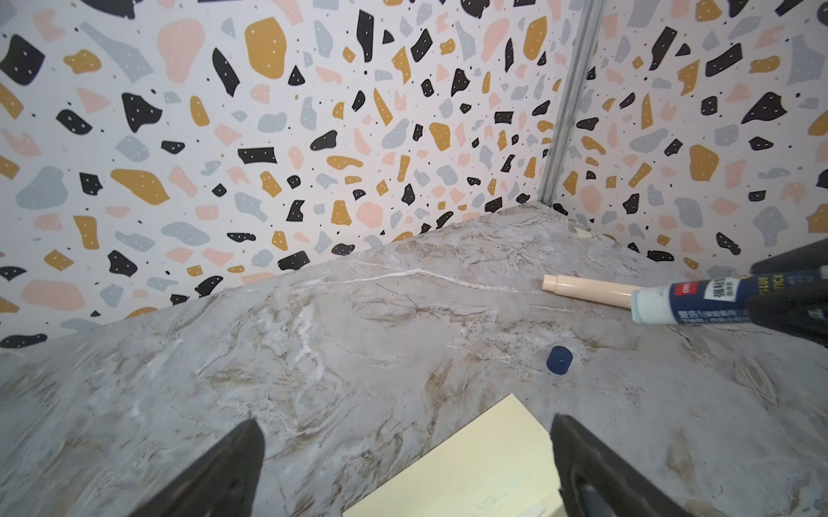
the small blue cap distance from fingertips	34 cm.
